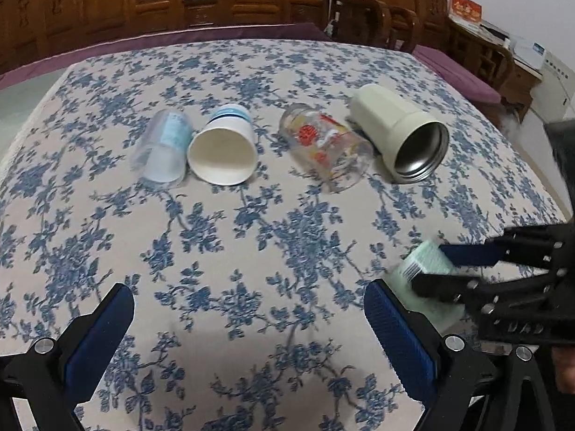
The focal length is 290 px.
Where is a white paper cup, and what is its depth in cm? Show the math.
Location: (223, 156)
Edges: (204, 128), (255, 168)
Apparent span = sqrt((255 - 204)^2 + (168 - 128)^2) = 65 px
Actual span ≈ 6.7 cm
Depth = focal length * actual span / apparent span = 290 * 6.7 / 65 = 29.9 cm
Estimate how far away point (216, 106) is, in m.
0.41
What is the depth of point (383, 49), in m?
0.70
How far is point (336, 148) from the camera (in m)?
0.27
